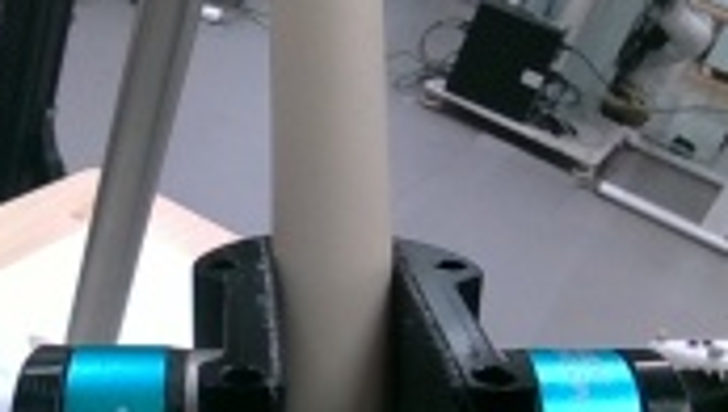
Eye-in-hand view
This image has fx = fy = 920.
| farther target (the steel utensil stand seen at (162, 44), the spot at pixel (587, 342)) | the spot at pixel (587, 342) |
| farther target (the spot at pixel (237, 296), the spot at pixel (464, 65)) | the spot at pixel (464, 65) |
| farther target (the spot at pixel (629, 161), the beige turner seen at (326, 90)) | the spot at pixel (629, 161) |
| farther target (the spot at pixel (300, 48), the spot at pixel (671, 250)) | the spot at pixel (671, 250) |
